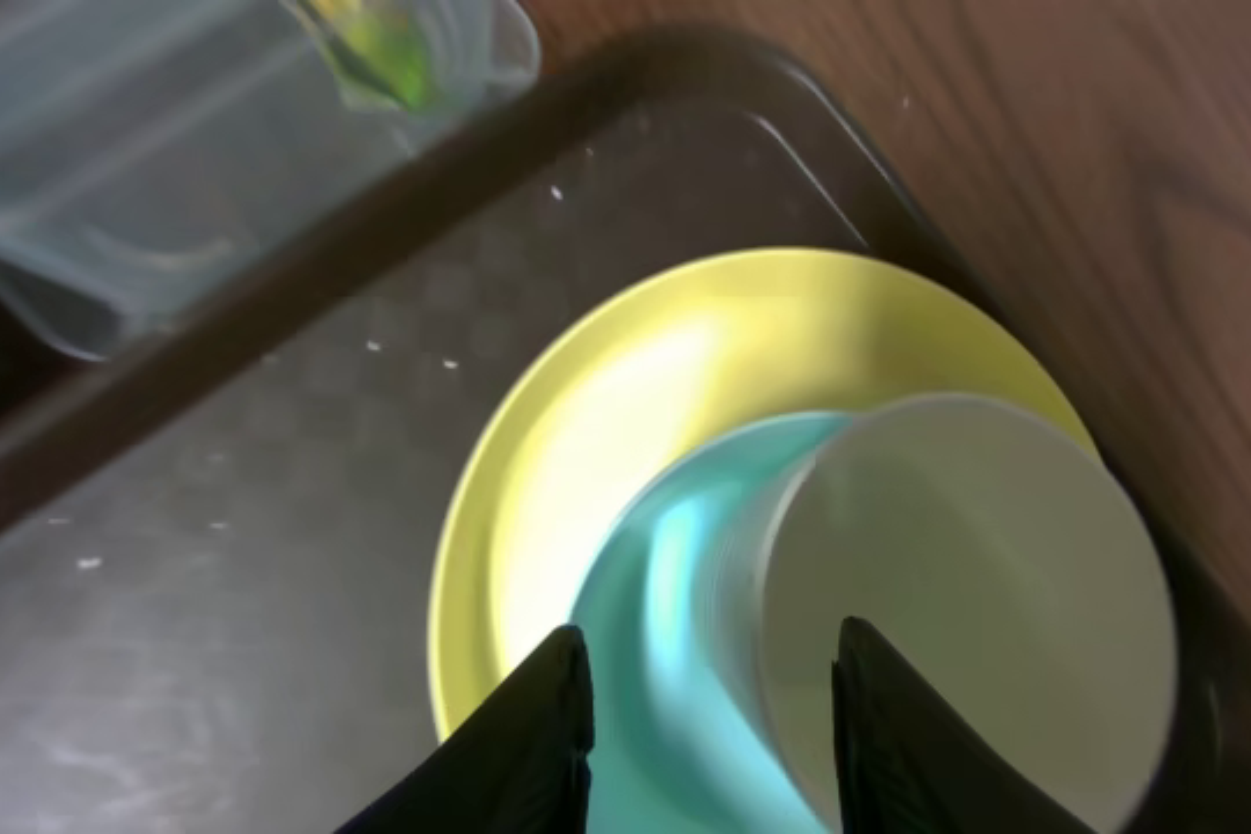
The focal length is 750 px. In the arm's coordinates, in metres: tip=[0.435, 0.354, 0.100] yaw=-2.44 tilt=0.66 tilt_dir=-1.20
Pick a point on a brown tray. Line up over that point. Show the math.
Brown tray: at (682, 154)
Spot straight below the gripper: (608, 626)
Gap right in the image: about 0.019 m
Gap up in the image: about 0.131 m
Image right, in the arm's axes = (cos(yaw), sin(yaw)) = (cos(-2.44), sin(-2.44)) = (-0.764, -0.645)
Image up, in the arm's axes = (-sin(yaw), cos(yaw)) = (0.645, -0.764)
Move = gap right * image right + gap up * image up = 0.019 * (-0.764, -0.645) + 0.131 * (0.645, -0.764) = (0.070, -0.112) m
New position = tip + move = (0.435, 0.354) + (0.070, -0.112) = (0.505, 0.242) m
Length of the move = sqrt(0.070^2 + (-0.112)^2) = 0.132 m
Lined up already (within 0.02 m)? 0.132 >= 0.02, so no
